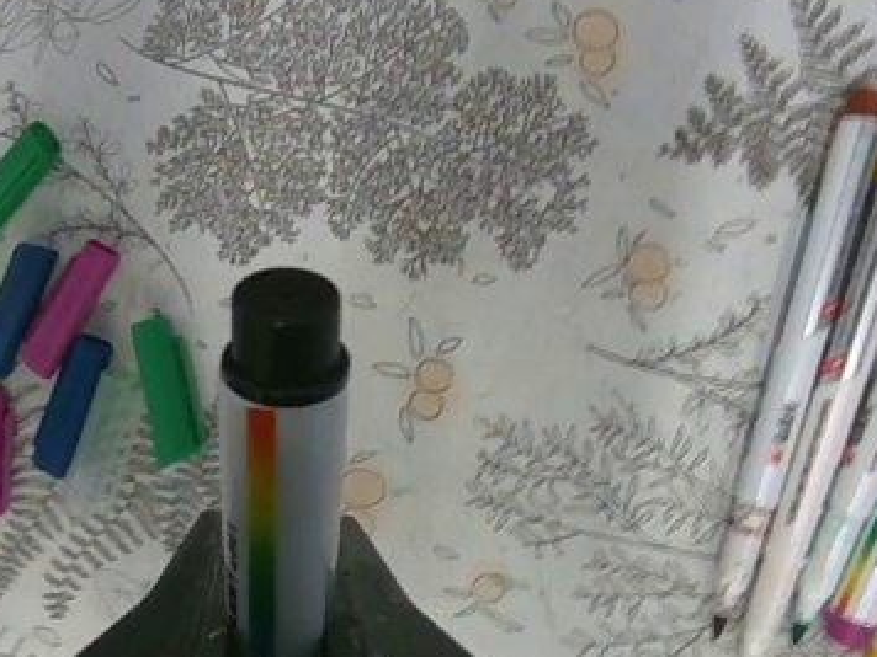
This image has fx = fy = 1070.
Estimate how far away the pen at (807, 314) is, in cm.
25.4
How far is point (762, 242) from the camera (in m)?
0.258
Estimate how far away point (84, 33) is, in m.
0.306
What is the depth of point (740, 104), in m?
0.257
